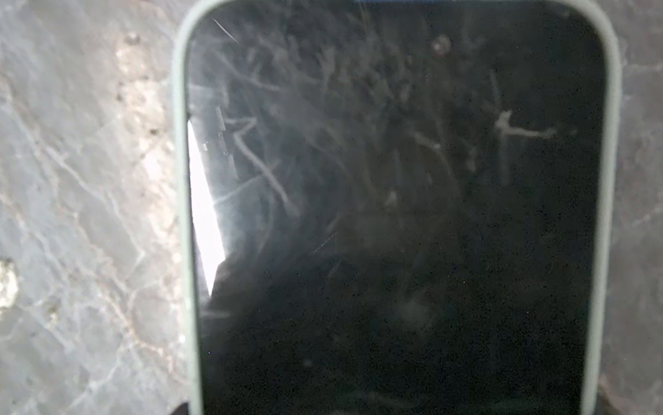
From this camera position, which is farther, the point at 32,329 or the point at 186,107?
the point at 32,329

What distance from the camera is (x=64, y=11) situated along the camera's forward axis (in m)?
0.090

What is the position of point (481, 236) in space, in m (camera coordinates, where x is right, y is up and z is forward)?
(0.027, -0.005, 0.082)

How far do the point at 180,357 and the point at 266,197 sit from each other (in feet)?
0.132

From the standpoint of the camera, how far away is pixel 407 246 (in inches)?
3.29

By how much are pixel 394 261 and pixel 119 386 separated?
0.064 m

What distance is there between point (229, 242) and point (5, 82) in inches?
2.04

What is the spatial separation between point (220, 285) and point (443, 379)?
44mm

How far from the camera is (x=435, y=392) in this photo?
0.089 meters

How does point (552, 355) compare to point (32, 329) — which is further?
point (32, 329)

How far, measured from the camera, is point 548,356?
0.085 meters

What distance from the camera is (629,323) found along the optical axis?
0.092 m

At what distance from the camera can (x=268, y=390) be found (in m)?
0.092

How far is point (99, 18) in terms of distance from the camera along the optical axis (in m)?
0.090

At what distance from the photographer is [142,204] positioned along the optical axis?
0.097m

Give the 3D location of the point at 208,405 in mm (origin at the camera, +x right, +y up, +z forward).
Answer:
(-22, -34, 94)

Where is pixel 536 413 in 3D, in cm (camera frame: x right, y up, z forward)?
(3.9, -3.6, 8.8)

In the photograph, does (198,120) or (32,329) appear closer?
(198,120)

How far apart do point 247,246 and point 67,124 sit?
4.2 centimetres

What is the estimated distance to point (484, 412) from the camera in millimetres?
89

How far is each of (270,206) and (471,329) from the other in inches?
1.65
